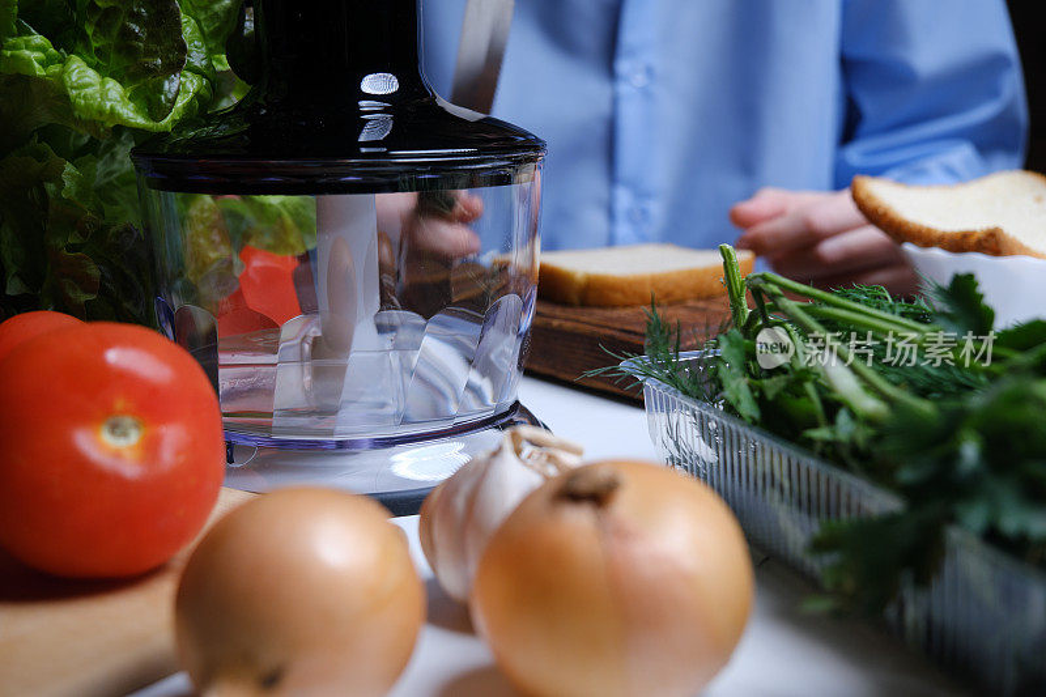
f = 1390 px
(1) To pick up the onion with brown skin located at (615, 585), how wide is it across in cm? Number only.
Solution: 7.0
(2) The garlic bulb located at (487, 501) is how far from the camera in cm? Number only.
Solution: 39.2
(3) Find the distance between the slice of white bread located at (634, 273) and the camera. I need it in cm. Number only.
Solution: 70.1
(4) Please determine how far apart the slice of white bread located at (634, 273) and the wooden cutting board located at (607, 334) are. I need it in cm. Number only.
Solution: 8.9
